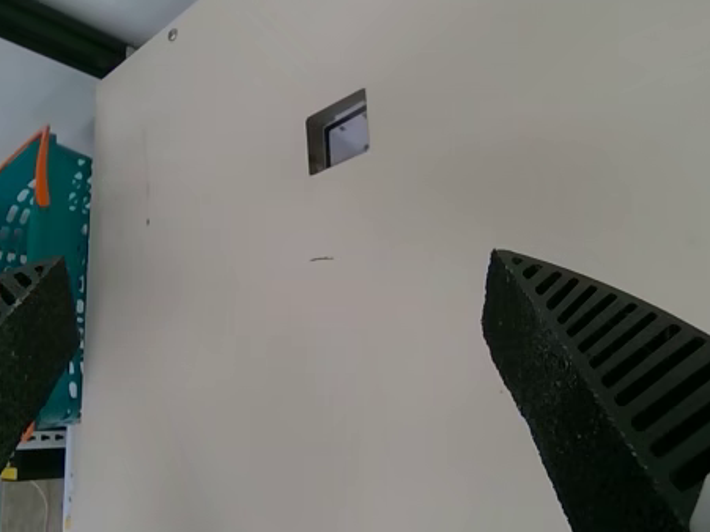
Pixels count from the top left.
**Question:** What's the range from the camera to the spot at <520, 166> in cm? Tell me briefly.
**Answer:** About 37.6 cm from the camera.

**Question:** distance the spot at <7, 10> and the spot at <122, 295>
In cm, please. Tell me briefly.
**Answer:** roughly 33.9 cm

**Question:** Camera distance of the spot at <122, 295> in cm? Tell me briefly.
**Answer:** Depth: 65.3 cm.

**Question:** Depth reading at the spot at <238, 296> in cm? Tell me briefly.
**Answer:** Roughly 52.5 cm.

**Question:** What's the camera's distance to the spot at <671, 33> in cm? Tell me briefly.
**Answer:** It's 33.2 cm away.

